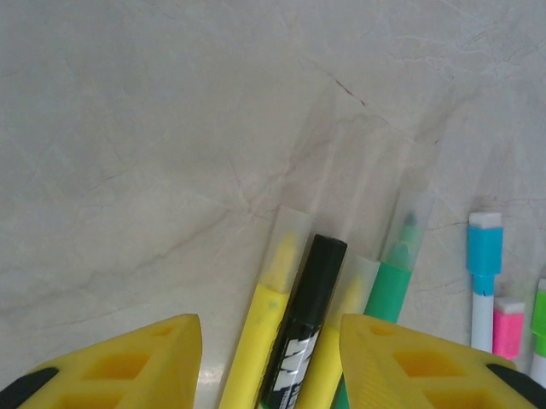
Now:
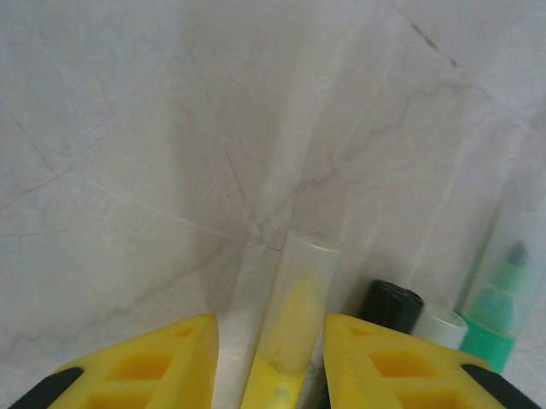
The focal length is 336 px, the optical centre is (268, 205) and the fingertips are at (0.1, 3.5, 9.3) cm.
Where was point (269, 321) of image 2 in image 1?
[267, 261]
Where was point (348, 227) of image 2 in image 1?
[304, 202]
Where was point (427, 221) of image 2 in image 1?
[353, 199]
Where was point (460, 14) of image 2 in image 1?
[364, 76]
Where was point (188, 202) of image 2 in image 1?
[205, 185]
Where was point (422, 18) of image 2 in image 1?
[342, 78]
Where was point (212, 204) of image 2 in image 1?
[219, 187]
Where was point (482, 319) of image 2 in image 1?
[390, 259]
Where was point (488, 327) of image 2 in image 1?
[394, 265]
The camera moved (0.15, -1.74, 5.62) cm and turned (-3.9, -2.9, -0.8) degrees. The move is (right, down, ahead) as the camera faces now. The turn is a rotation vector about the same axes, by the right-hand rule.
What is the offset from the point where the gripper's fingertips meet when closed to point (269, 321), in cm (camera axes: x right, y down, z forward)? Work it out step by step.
Same point in image 1: (267, 261)
Lens distortion: small
Without the rotation = (267, 261) rotated by (3.9, 2.9, 0.8) degrees = (283, 238)
Parallax in y = 238 − 321 = -83 px
Pixels from centre = 238 − 205 = 33 px
Depth = (focal length × move down − pixels from centre × move ahead) / parallax = (336 × (-1.74) − 33 × 5.62) / (-83) = (-584.64 − 185.46) / (-83) = -770.1 / (-83) = 9.3 cm
Right of the camera = (x − centre x) × depth / focal length = (269 − 268) × 9.3 / 336 = 0.0 cm
Down from the camera = (y − centre y) × depth / focal length = (321 − 205) × 9.3 / 336 = 3.2 cm
Offset = (right, down, depth) − fingertips = (0.0, 3.2, 9.3) − (0.1, 3.5, 9.3) = (-0.1, -0.3, 0.0) cm
Between the fingers? yes
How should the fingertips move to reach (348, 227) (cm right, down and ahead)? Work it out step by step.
Same point in image 1: (304, 202)
Lens distortion: small
Without the rotation = (304, 202) rotated by (3.9, 2.9, 0.8) degrees = (322, 180)
Parallax in y = 180 − 227 = -47 px
Pixels from centre = 180 − 205 = -25 px
Depth = (focal length × move down − pixels from centre × move ahead) / parallax = (336 × (-1.74) − (-25) × 5.62) / (-47) = (-584.64 − (-140.5)) / (-47) = -444.14 / (-47) = 9.4 cm
Right of the camera = (x − centre x) × depth / focal length = (348 − 268) × 9.4 / 336 = 2.2 cm
Down from the camera = (y − centre y) × depth / focal length = (227 − 205) × 9.4 / 336 = 0.6 cm
Offset = (right, down, depth) − fingertips = (2.2, 0.6, 9.4) − (0.1, 3.5, 9.3) = (2.1, -2.9, 0.1) cm
Between the fingers? no
